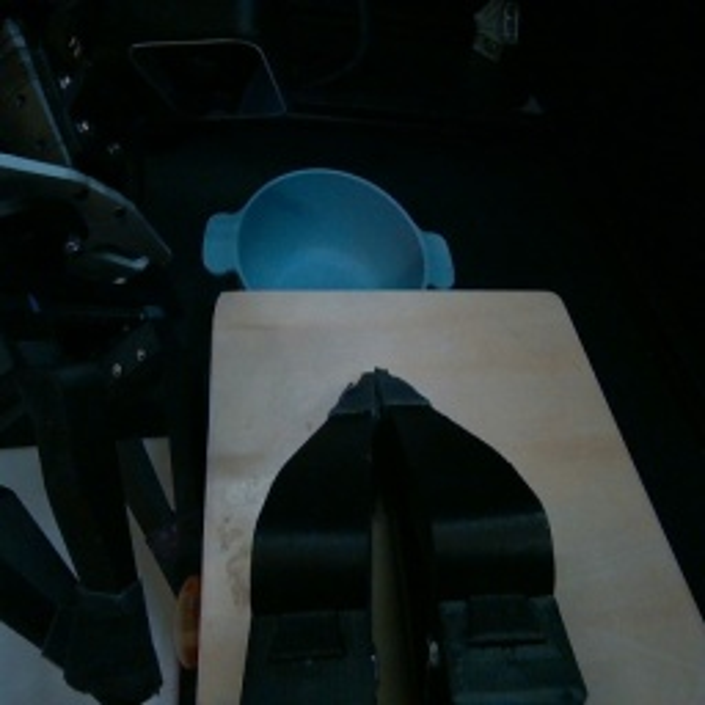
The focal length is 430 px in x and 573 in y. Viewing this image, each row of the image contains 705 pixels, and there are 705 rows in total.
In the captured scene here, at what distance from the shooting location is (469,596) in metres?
0.072

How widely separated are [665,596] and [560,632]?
0.309 feet

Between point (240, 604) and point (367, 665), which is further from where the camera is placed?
point (240, 604)

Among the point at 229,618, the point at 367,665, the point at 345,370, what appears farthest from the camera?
the point at 345,370

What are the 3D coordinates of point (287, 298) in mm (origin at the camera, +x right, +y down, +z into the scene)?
(-25, -16, 167)

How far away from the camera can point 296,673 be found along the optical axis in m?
0.067

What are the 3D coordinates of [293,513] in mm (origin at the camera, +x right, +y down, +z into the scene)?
(-11, 21, 77)

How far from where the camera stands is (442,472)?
0.086 metres

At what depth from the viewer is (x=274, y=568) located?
7.2cm

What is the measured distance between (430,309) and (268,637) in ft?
0.408

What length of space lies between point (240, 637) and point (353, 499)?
5.6 centimetres

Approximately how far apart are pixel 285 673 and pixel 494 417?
4.33 inches

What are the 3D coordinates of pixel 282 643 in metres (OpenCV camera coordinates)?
(-0.011, 0.035, 0.069)

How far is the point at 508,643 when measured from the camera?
0.223 feet

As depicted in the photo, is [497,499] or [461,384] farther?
[461,384]

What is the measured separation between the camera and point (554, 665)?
2.58 inches

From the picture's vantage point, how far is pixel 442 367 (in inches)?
6.40

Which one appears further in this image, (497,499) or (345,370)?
(345,370)

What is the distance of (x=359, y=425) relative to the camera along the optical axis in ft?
0.347

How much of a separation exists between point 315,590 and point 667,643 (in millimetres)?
120

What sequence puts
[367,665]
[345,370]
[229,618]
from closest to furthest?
[367,665] → [229,618] → [345,370]

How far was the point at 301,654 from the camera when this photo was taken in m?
0.068

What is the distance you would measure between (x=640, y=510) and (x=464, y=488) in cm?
10.3
